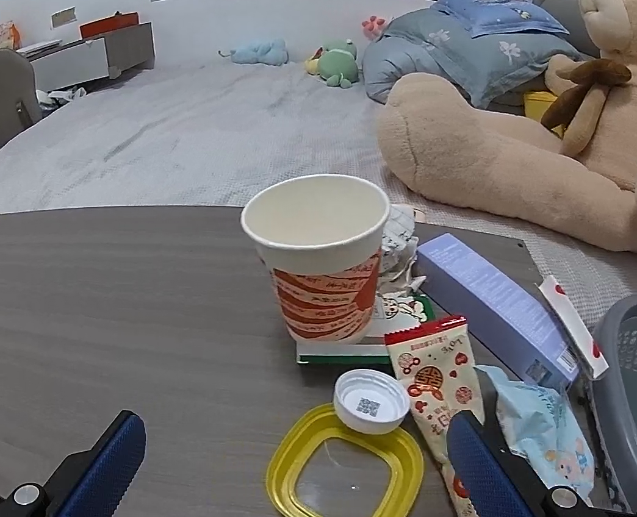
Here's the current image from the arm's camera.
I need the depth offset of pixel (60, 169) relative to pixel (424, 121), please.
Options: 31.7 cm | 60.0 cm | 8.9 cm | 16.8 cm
16.8 cm
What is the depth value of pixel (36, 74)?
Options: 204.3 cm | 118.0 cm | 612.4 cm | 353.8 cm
118.0 cm
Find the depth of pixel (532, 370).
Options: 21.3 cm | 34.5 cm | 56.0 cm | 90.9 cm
21.3 cm
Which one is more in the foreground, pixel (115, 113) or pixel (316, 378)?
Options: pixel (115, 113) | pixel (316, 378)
pixel (316, 378)
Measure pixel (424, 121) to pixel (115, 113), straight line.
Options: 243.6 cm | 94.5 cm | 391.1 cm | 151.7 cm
94.5 cm
